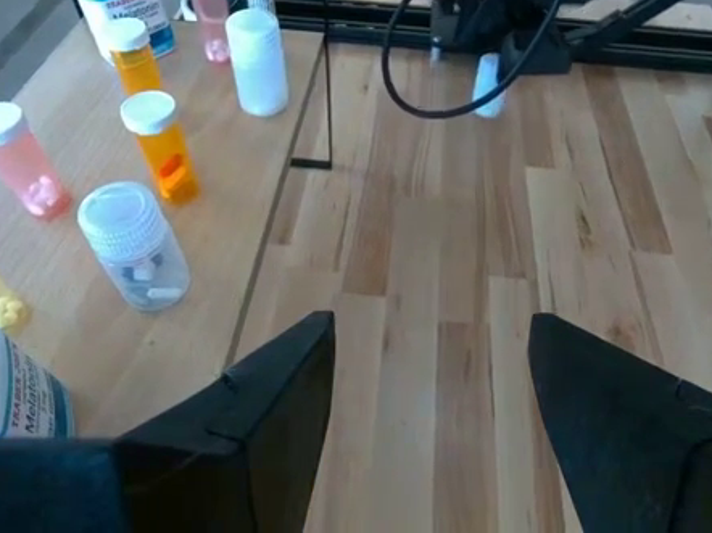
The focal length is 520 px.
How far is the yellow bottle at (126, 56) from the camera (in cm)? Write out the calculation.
Real span: about 2.3 cm
Endpoints: (112, 61), (151, 50)
Apparent span = sqrt((151 - 112)^2 + (61 - 50)^2) = 41 px
Depth = focal length * real span / apparent span = 520 * 2.3 / 41 = 29.2 cm
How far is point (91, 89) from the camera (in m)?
0.370
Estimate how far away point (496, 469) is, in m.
0.367
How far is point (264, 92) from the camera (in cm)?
34.9
